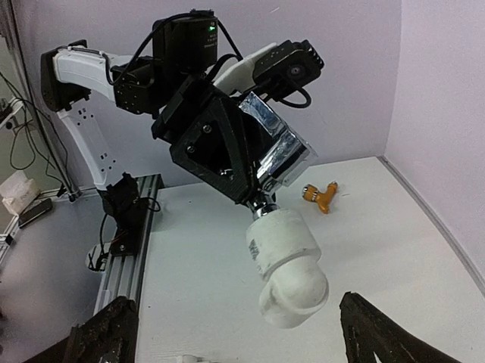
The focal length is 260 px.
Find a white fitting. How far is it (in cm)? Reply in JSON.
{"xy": [285, 251], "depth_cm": 12.9}
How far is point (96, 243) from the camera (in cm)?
59.4
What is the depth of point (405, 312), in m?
0.371
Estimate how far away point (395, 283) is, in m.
0.426
